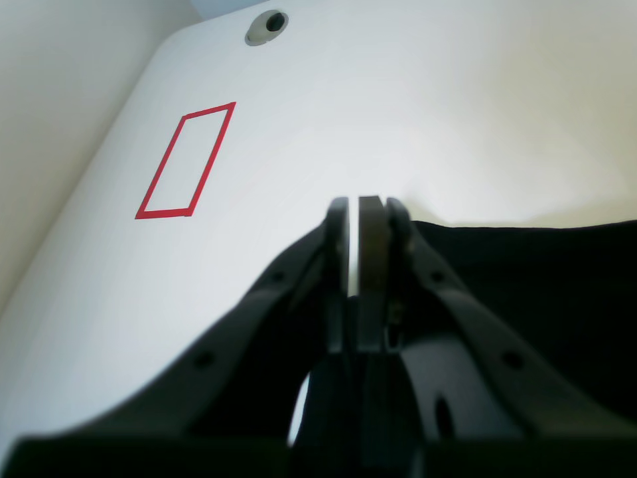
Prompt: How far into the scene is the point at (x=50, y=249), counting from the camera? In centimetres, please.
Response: Roughly 51.7 cm from the viewpoint.

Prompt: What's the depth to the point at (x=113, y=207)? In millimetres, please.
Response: About 494 mm from the camera.

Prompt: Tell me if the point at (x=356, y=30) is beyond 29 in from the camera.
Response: no

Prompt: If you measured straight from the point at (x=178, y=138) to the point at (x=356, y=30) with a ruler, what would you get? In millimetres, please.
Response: Roughly 267 mm.

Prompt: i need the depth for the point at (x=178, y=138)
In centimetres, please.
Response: I'd estimate 50.2 cm.

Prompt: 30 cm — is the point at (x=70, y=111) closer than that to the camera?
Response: no

